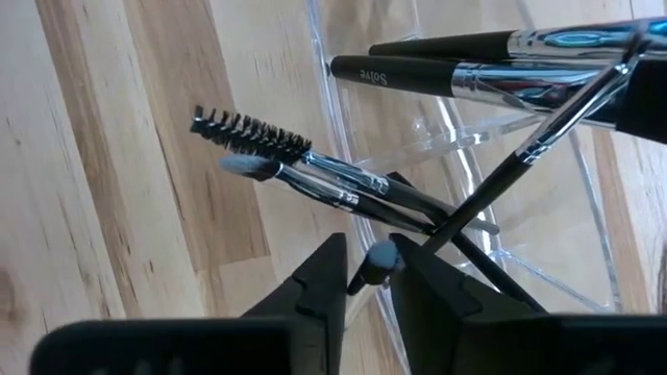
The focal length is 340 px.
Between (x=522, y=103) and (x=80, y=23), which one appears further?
(x=80, y=23)

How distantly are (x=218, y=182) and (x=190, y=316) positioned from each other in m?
0.080

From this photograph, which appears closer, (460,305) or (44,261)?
(460,305)

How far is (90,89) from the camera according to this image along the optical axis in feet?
0.577

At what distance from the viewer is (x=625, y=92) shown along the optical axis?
7.3 centimetres

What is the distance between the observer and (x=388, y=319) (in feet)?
0.604

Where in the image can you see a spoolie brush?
[251,133]

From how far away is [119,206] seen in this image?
0.595ft

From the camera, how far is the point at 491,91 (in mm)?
97

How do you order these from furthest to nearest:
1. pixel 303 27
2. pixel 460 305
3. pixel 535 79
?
pixel 303 27 > pixel 535 79 > pixel 460 305

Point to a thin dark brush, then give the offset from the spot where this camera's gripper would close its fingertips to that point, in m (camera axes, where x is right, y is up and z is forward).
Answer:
(383,256), offset (0.002, 0.000, -0.015)

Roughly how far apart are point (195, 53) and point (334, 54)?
2.81 inches

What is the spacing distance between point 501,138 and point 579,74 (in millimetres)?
100

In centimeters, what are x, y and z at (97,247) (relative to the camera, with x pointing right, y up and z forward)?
(-13.2, -3.2, 18.3)

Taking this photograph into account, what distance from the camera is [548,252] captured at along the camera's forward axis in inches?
7.06

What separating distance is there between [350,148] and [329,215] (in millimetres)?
37

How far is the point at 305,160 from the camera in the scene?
0.086m

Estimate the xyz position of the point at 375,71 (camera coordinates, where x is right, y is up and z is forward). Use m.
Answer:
(0.015, 0.048, 0.137)

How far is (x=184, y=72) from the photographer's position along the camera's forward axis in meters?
0.174
